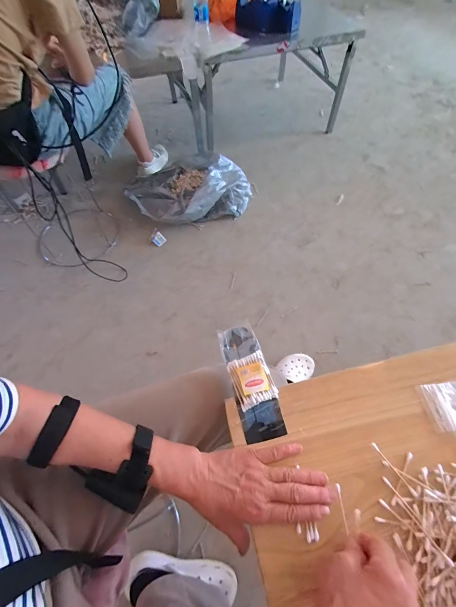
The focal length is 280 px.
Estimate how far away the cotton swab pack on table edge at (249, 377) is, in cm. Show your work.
Edge pixels: (241, 358), (260, 403)
Real span ≈ 7.6 cm
Span in pixels = √((260 − 241)² + (403 − 358)²) = 49 px
Distance = focal length × real span / span in pixels = 280 × 7.6 / 49 = 43.4 cm
